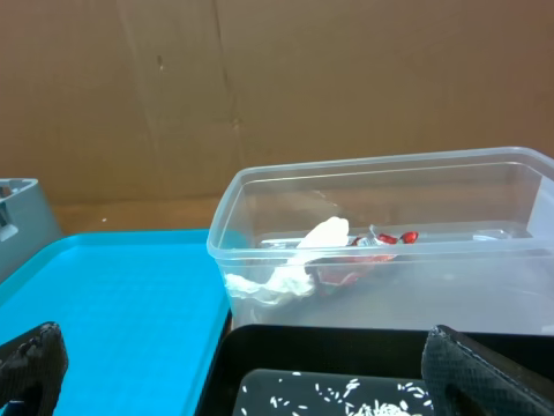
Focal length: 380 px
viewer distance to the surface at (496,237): 43.9 centimetres
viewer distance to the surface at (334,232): 43.4 centimetres
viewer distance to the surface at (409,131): 57.5 centimetres
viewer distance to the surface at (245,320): 32.8 centimetres
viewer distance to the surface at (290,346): 30.0 centimetres
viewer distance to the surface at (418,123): 56.8 centimetres
